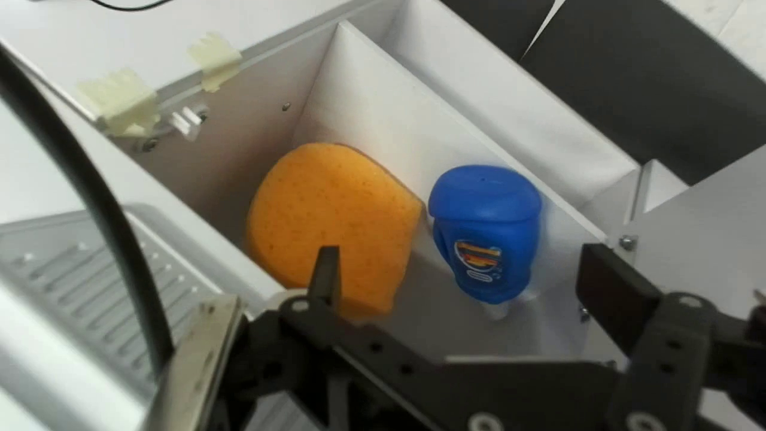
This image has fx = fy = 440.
Q1. Which of the drawer door seen at (712, 233) or the bottle seen at (488, 239) would come nearer the other if slid rightward in the camera's view?
A1. The bottle.

Q2. Measured horizontally, which side edge of the photo is a shorter distance from the drawer door seen at (712, 233): right or left?
A2. Right.

